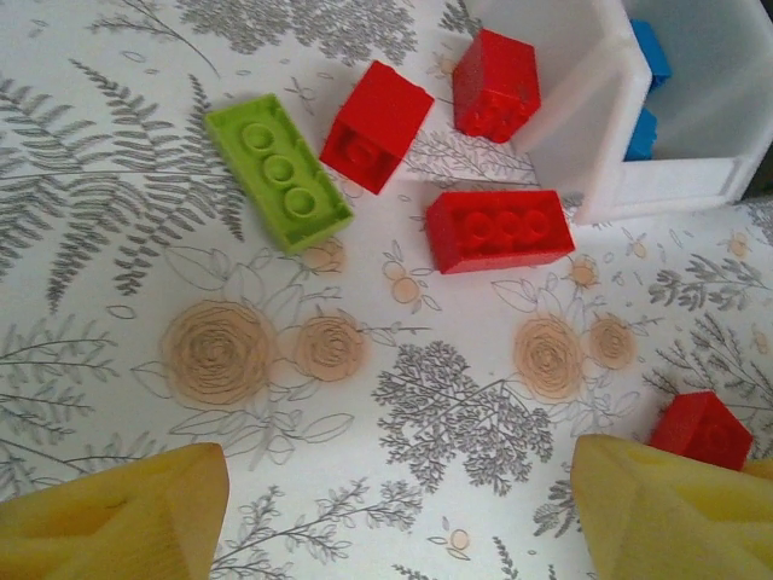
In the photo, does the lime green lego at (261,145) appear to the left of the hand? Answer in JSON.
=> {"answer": true}
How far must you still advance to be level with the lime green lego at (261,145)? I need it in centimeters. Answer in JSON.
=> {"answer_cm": 12.9}
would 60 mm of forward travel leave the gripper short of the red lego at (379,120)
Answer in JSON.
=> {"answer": true}
